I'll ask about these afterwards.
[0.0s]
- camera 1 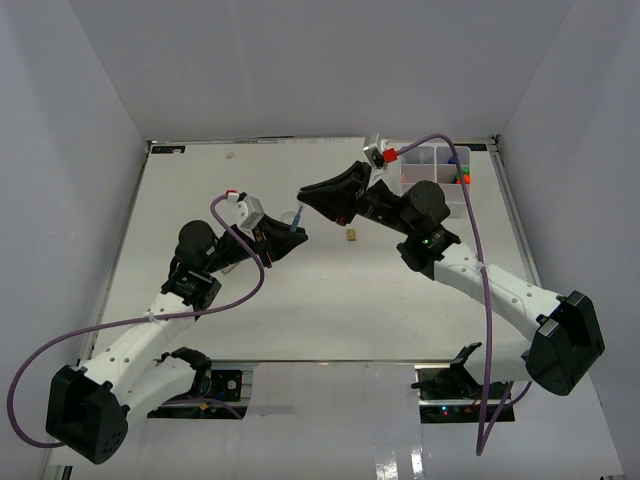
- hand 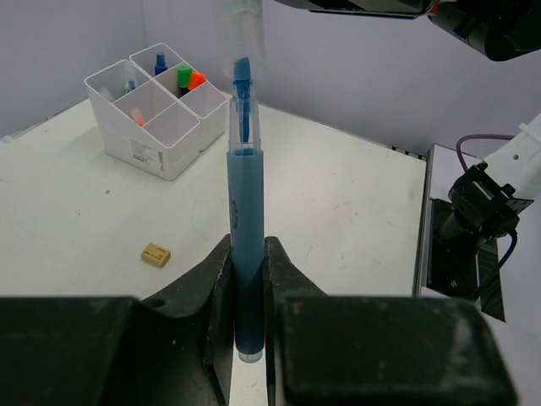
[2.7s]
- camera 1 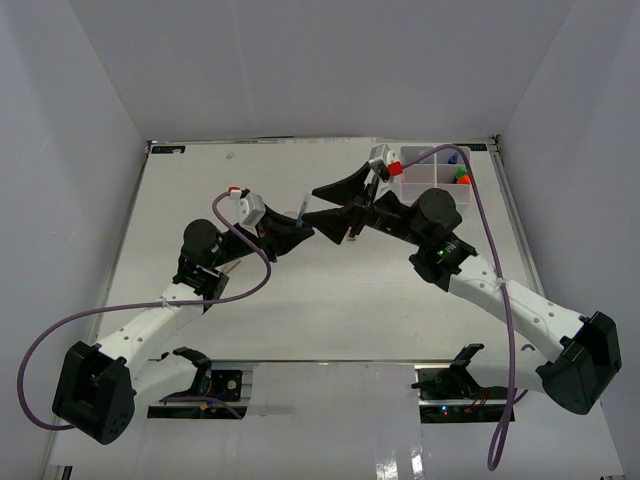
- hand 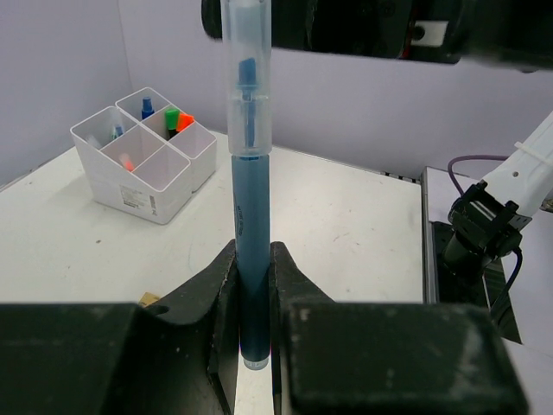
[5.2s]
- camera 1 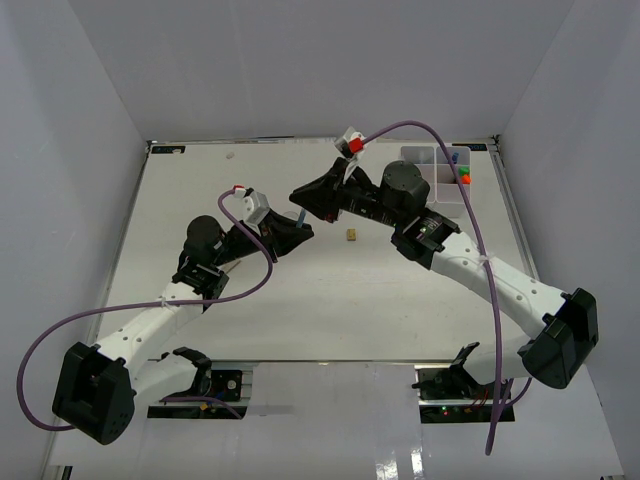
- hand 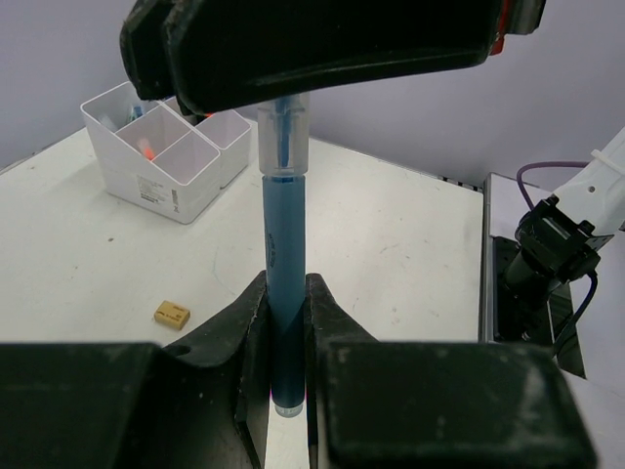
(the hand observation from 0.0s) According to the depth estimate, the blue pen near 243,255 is 0.106 m from the camera.
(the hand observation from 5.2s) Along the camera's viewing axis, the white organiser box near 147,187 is 0.510 m out.
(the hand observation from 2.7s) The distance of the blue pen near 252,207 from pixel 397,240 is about 0.530 m.
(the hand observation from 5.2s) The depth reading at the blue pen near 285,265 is 0.105 m.
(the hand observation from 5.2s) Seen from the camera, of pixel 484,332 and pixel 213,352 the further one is pixel 484,332.
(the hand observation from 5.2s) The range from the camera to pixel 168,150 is 0.506 m.
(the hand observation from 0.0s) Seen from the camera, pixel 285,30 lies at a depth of 0.697 m.
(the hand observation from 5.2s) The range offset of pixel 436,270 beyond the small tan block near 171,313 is 0.124 m.
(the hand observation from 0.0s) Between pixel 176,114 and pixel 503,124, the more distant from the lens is pixel 503,124.
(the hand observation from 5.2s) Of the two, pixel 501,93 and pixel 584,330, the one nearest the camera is pixel 584,330.
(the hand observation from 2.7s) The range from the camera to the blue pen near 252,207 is 0.101 m.
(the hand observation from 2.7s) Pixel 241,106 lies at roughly 0.090 m from the camera.
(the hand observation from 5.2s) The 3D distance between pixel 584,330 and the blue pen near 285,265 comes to 0.573 m.
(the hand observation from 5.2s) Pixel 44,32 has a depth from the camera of 0.588 m.
